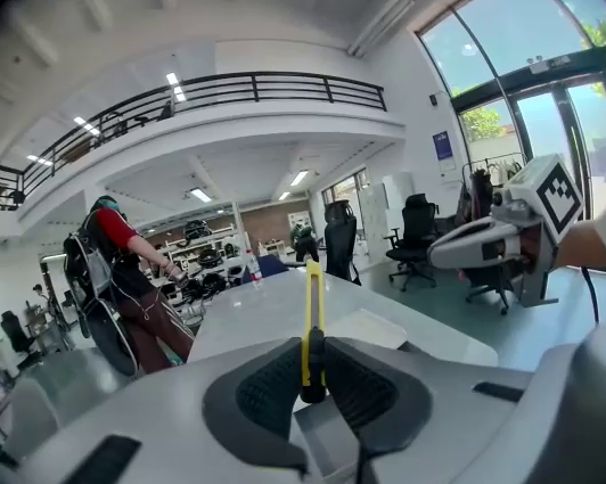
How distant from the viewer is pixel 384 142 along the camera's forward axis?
10.733 ft

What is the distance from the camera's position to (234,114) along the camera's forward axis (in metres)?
1.945

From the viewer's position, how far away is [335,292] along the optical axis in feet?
2.299

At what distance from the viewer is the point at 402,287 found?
2.008 meters

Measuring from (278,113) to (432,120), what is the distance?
2.527m

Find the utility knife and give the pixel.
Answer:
(312,301)

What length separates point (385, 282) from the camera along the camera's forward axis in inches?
91.04

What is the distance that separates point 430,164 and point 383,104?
5.379 feet

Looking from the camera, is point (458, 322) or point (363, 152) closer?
point (458, 322)

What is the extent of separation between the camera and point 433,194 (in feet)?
8.558

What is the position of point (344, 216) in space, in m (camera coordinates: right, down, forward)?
(0.321, -0.198, 1.307)

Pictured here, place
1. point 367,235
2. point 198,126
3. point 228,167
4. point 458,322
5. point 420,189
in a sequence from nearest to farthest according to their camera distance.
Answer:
point 458,322, point 198,126, point 420,189, point 228,167, point 367,235

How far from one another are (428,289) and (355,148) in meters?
3.584

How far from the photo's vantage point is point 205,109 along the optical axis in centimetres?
181.9

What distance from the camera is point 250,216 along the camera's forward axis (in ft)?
18.111

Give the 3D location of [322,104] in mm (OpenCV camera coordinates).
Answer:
(288, -2166, 2305)

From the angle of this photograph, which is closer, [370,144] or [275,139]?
[275,139]

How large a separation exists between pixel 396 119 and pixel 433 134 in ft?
2.633
